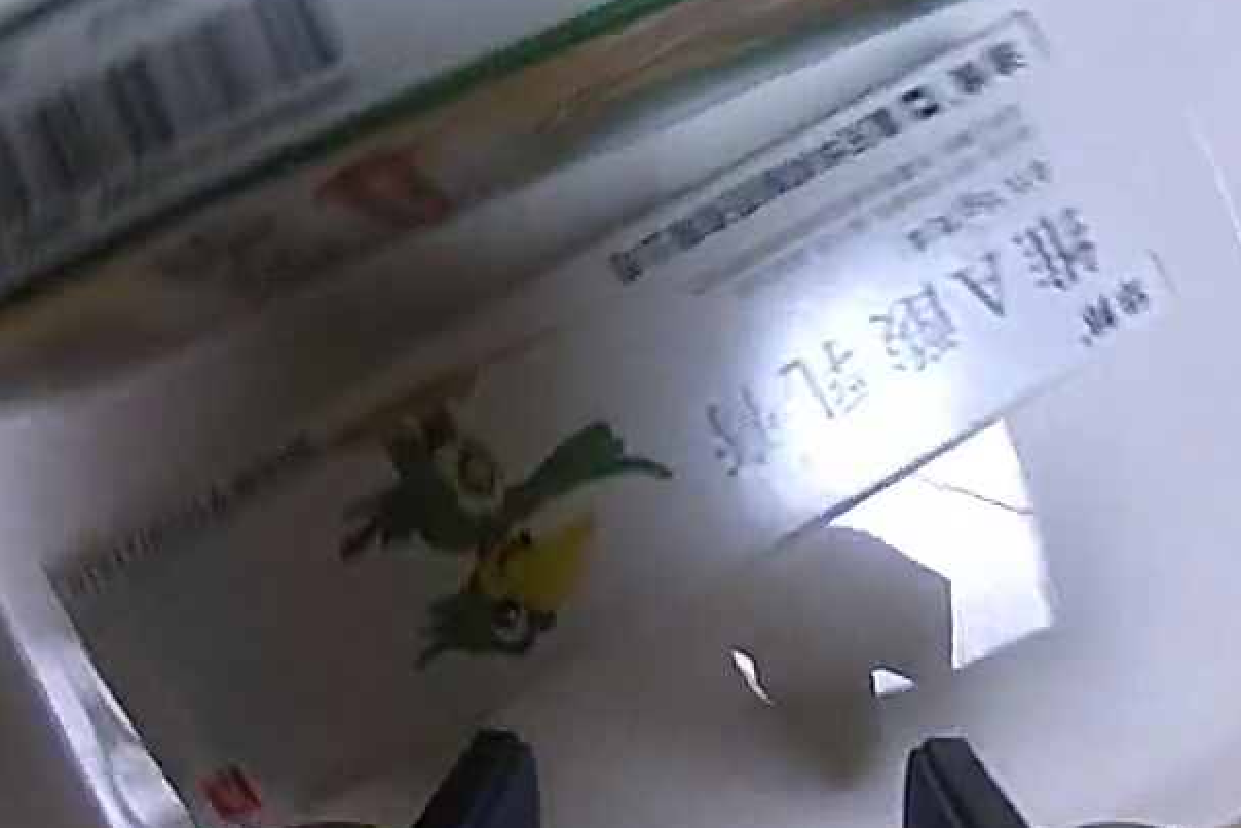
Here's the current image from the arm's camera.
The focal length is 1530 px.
How wide is the parrot box at pixel [806, 329], so I know how far to open the claw? A rough figure will do. Don't use digits. four centimetres
Please tell me the depth of the parrot box at pixel [806, 329] as seen from the camera. A rough figure will do. Don't use digits. nineteen centimetres
What is the longest measurement of the parrot box at pixel [806, 329]? A rough figure will do. Don't use digits. fourteen centimetres
